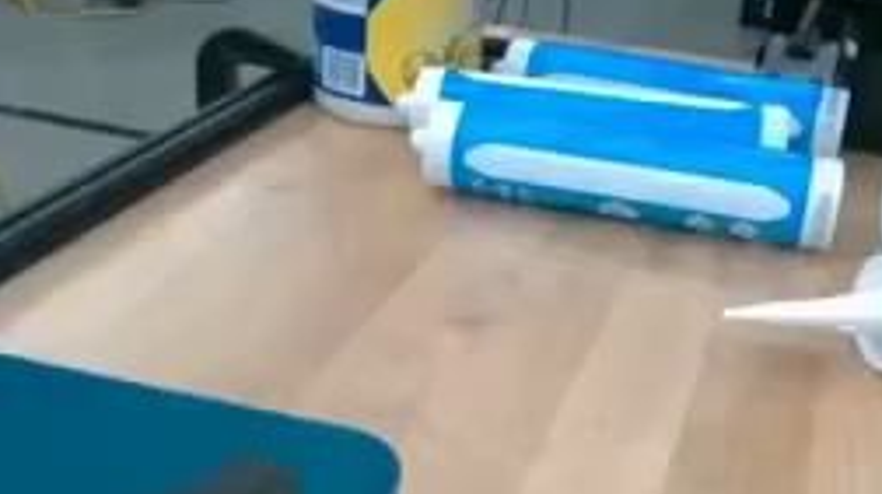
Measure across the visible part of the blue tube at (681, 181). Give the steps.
Actual span ≈ 22.3 cm
Edges: (410, 136), (839, 208)
Apparent span = √((839 - 410)² + (208 - 136)²) = 435 px
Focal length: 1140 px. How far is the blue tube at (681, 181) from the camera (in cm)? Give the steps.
Depth = focal length × actual span / apparent span = 1140 × 22.3 / 435 = 58.4 cm
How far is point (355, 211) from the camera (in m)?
0.590
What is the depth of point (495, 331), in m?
0.489
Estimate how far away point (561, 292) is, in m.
0.524
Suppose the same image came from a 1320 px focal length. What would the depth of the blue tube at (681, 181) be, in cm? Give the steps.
Depth = focal length × actual span / apparent span = 1320 × 22.3 / 435 = 67.7 cm
